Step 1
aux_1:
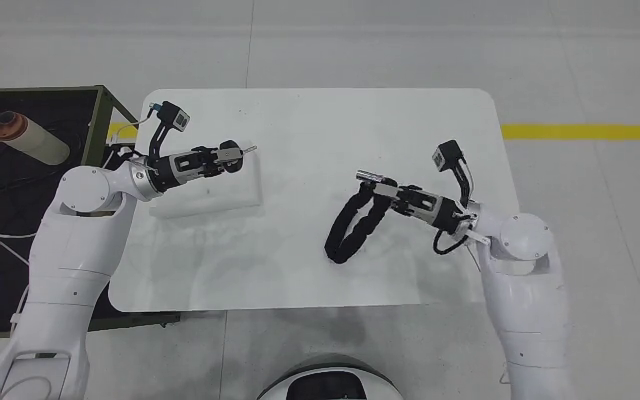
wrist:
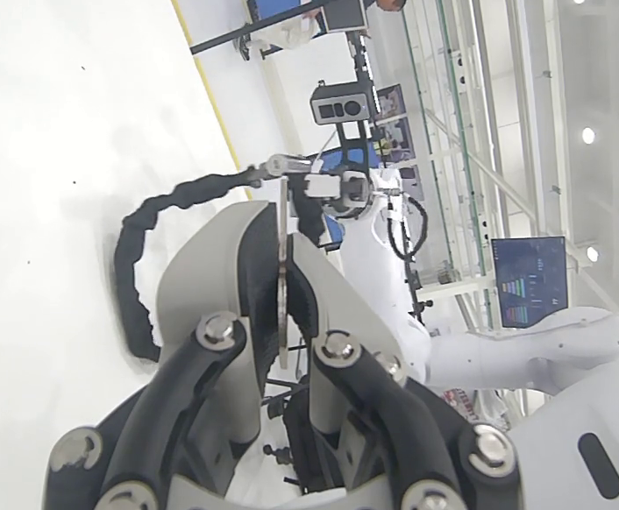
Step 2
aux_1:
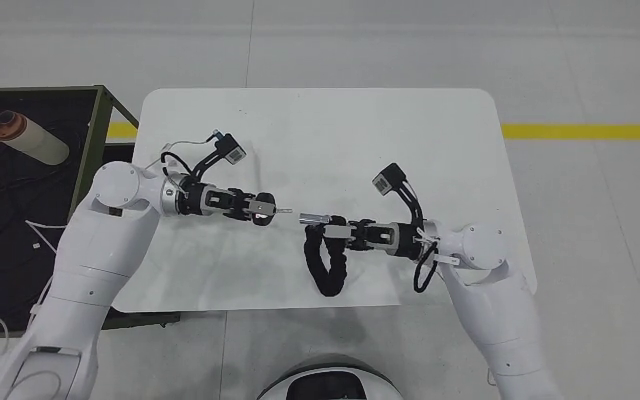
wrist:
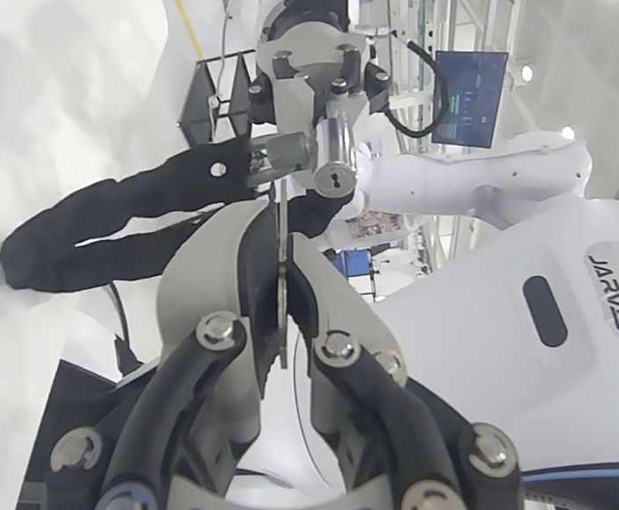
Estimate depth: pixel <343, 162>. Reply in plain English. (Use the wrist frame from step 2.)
The camera sees pixel <343, 162> at a depth of 167 millimeters.
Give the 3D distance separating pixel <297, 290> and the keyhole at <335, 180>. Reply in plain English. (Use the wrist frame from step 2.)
The distance of pixel <297, 290> from the keyhole at <335, 180> is about 86 millimeters.
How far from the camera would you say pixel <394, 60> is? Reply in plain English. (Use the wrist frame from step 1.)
Pixel <394, 60> has a depth from the camera of 5502 millimeters.
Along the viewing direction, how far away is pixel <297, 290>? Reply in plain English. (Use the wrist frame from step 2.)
The camera is separated from pixel <297, 290> by 108 millimeters.
